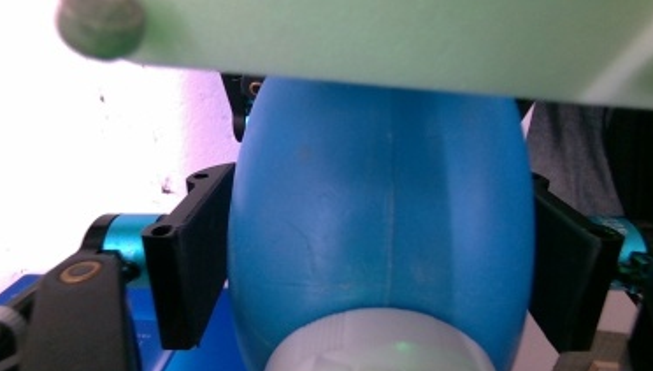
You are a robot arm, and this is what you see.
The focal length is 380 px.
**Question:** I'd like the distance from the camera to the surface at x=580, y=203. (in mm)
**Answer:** about 342 millimetres

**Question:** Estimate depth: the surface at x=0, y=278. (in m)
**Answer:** about 0.315 metres

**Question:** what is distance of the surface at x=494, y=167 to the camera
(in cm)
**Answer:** about 6.1 centimetres

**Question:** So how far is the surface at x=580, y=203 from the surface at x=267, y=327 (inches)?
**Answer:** about 14.6 inches

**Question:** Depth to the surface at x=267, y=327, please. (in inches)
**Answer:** about 2.4 inches

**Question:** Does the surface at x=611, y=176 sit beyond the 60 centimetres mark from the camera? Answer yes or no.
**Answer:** no

